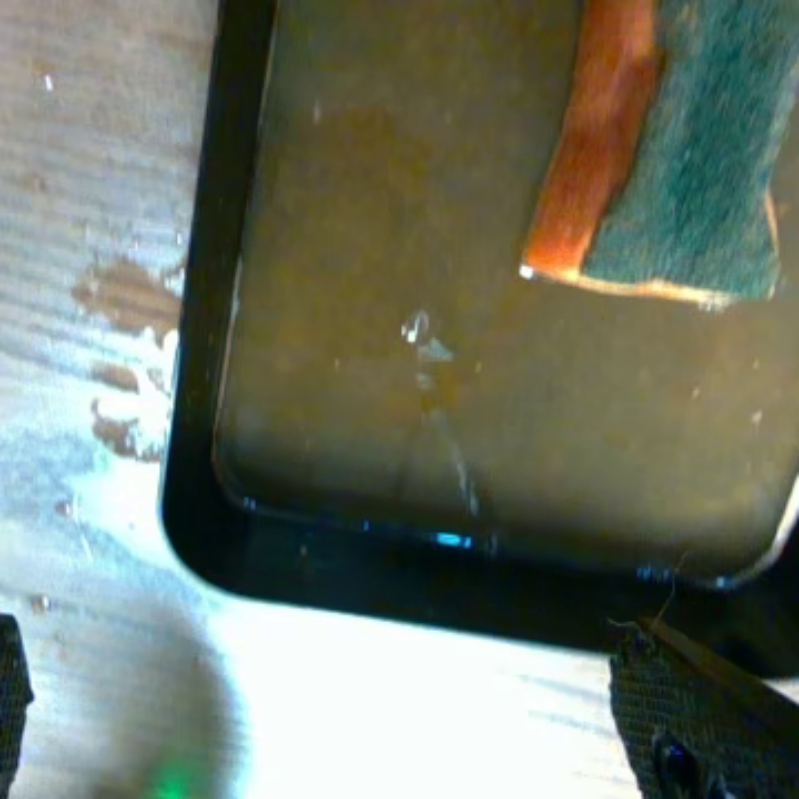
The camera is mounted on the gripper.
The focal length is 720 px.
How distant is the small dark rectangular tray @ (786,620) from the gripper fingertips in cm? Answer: ~17.2 cm
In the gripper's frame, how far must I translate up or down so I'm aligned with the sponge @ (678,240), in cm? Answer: 3.4 cm up
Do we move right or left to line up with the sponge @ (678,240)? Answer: right
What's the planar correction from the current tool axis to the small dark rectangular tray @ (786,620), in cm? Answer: 13.2 cm to the right / 7.2 cm down
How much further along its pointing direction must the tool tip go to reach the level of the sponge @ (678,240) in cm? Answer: ~8.8 cm
